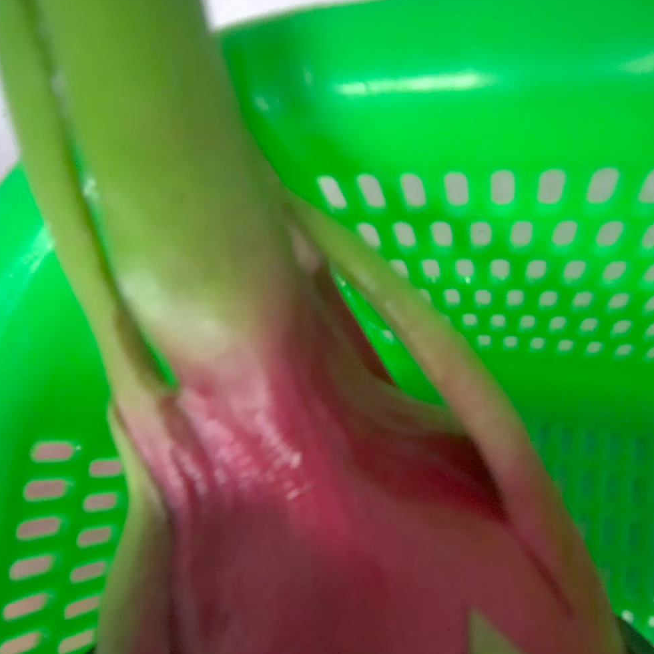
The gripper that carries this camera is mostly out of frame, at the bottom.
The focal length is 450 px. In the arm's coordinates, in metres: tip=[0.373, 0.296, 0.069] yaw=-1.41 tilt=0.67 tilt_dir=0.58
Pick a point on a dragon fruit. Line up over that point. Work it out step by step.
Dragon fruit: pixel (252, 633)
Going straight down, the gripper lands at: (424, 576)
Error right in the picture ≈ -0.005 m
Error up in the picture ≈ 0.014 m (measured in the arm's xy plane; from this camera angle, the point appears below the landing spot)
Picture right, in the arm's axes = (cos(yaw), sin(yaw)) = (cos(-1.41), sin(-1.41)) = (0.160, -0.987)
Picture up, in the arm's axes = (-sin(yaw), cos(yaw)) = (0.987, 0.160)
Move = error right × picture right + error up × picture up = -0.005 × (0.160, -0.987) + 0.014 × (0.987, 0.160) = (0.013, 0.007) m
New position = tip + move = (0.373, 0.296) + (0.013, 0.007) = (0.386, 0.303) m
Length of the move = √(0.013² + 0.007²) = 0.015 m
Lined up to begin with (within 0.02 m)? 0.015 < 0.02, so yes
